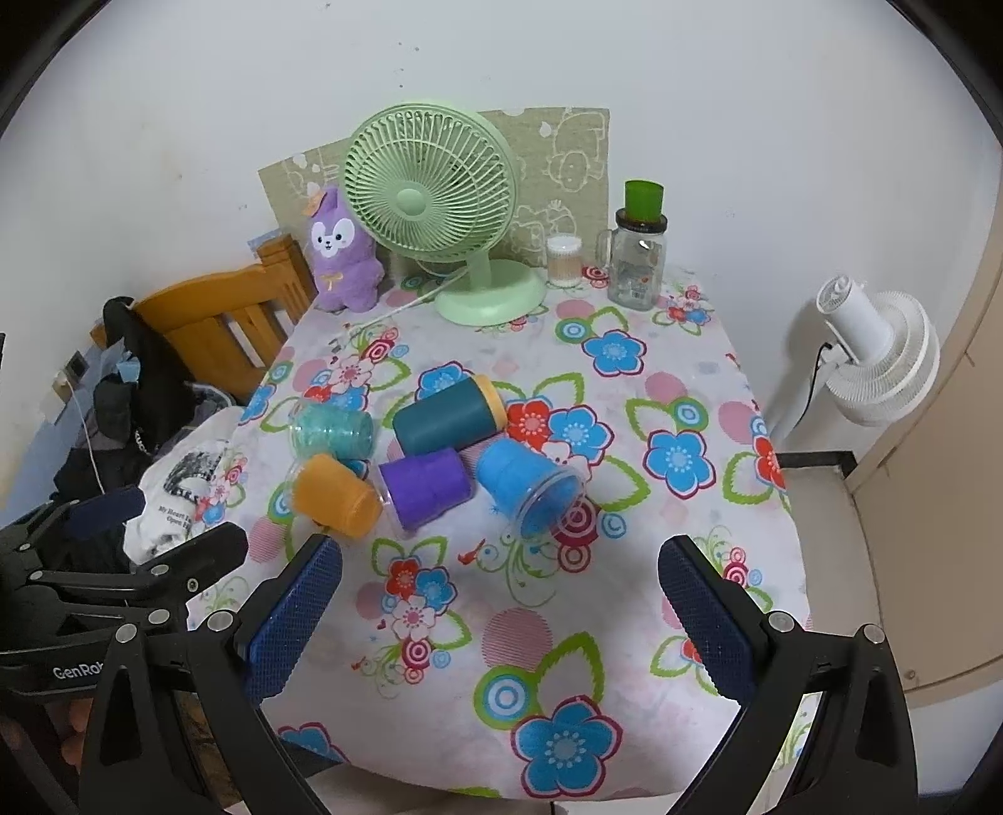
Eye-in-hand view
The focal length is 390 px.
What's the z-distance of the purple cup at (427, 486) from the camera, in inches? 13.0in
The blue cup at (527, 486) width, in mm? 62mm
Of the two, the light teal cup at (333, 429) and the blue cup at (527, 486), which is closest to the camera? the blue cup
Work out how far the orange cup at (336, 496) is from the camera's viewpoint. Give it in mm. 332mm
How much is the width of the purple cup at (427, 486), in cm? 7.3cm
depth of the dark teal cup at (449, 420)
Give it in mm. 382mm
